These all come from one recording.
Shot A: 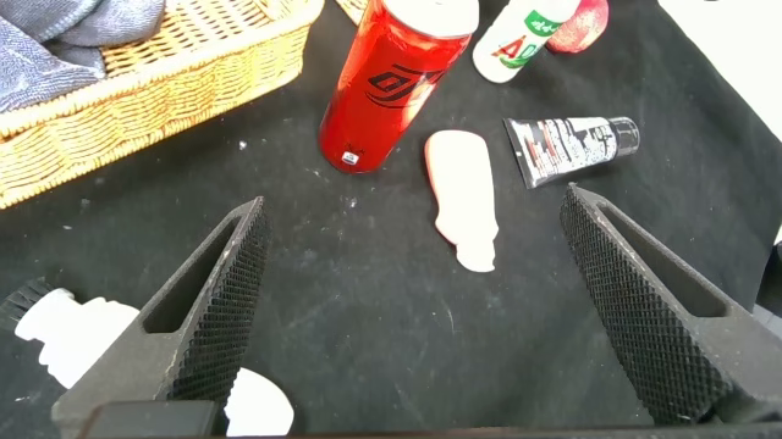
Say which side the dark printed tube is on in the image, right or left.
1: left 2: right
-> 2
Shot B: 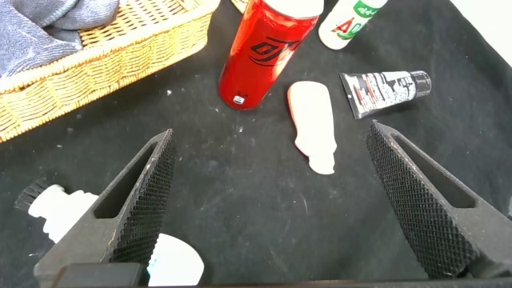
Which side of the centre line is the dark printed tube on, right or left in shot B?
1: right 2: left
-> 1
